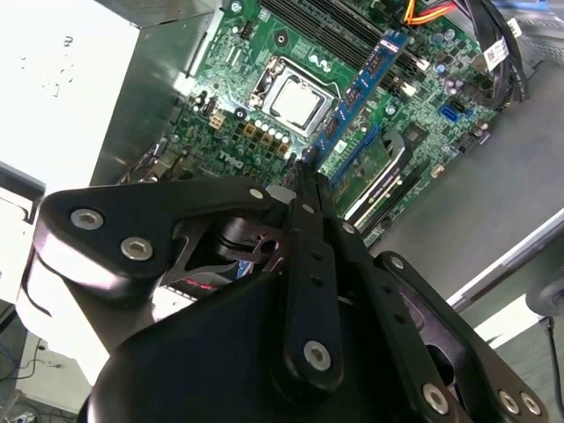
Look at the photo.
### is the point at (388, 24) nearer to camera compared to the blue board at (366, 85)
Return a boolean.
False

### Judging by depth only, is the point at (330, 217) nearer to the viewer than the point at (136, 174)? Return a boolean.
True

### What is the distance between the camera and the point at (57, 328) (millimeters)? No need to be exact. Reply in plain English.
79 millimetres or so.

